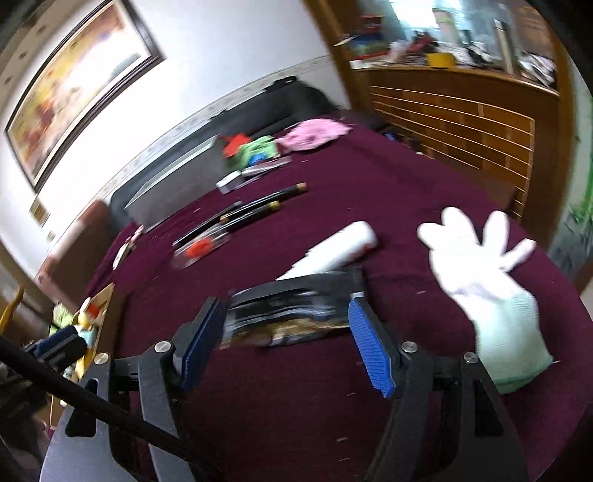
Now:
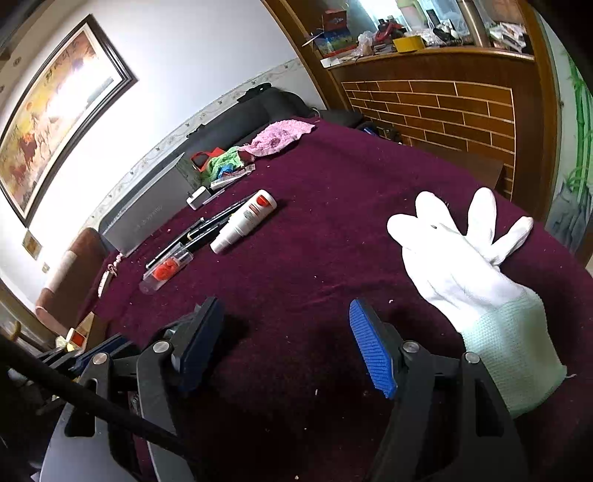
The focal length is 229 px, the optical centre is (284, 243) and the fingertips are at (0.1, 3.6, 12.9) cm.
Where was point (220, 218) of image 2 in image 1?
[260, 205]
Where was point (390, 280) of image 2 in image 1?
[420, 275]
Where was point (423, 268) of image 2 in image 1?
[448, 268]
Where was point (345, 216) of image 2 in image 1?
[380, 218]
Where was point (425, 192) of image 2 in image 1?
[451, 207]
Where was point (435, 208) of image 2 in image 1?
[460, 221]
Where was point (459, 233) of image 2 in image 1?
[479, 244]
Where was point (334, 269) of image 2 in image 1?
[370, 262]
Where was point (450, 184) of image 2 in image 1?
[472, 203]
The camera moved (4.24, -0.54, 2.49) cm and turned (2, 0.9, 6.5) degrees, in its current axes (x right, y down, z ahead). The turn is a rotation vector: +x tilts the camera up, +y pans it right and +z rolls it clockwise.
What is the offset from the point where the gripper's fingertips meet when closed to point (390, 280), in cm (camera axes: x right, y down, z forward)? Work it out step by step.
In image 1: (420, 275)
Lens distortion: too large to triangulate
Estimated depth: about 15.1 cm
Right of the camera: about 7.6 cm
Down from the camera: about 2.6 cm
Offset = (right, down, depth) - fingertips = (7.6, 2.6, 15.1) - (0.1, 3.6, 12.9) = (7.5, -1.0, 2.2) cm
Between the fingers? no
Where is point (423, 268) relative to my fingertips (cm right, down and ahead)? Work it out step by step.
In image 1: (448, 268)
Lens distortion: too large to triangulate
Estimated depth: about 12.2 cm
Right of the camera: about 8.6 cm
Down from the camera: about 1.6 cm
Offset = (right, down, depth) - fingertips = (8.6, 1.6, 12.2) - (0.1, 3.6, 12.9) = (8.5, -2.0, -0.7) cm
Between the fingers? no
